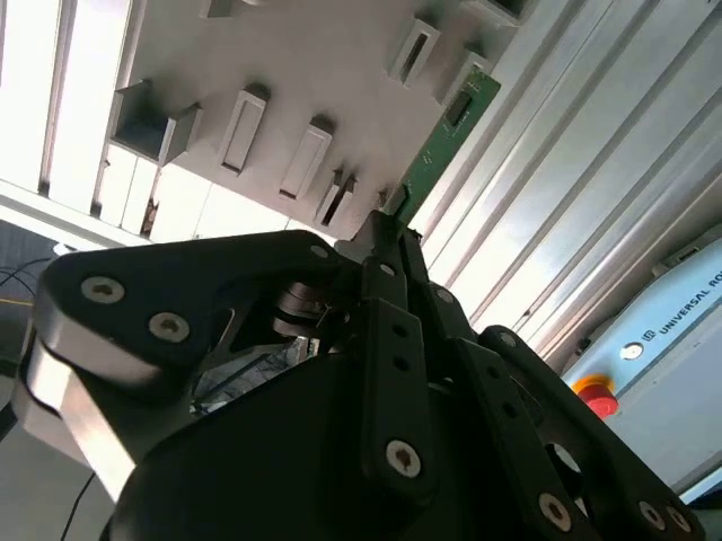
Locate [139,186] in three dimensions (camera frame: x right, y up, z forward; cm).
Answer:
(-16.8, 6.1, 33.8)

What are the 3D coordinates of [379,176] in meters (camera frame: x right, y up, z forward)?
(0.015, 0.065, 0.321)

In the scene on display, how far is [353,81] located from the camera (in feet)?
0.947

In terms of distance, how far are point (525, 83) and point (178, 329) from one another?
0.289 meters

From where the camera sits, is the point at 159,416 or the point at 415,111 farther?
the point at 415,111

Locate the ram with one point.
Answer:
(442,140)

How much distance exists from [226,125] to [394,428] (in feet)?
0.925

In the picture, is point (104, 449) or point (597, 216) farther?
point (597, 216)

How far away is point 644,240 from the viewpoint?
34.8cm

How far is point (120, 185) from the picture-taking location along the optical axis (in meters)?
0.338

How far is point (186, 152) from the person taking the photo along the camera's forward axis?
315 mm

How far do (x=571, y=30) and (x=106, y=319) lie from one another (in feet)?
1.016

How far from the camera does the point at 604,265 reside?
361mm

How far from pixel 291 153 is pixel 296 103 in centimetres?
3.5

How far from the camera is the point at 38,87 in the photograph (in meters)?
0.301

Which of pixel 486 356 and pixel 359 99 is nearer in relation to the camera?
pixel 486 356

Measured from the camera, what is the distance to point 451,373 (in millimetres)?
101

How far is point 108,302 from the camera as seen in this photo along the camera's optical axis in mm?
73

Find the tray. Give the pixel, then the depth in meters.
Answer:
(306, 68), 0.285 meters
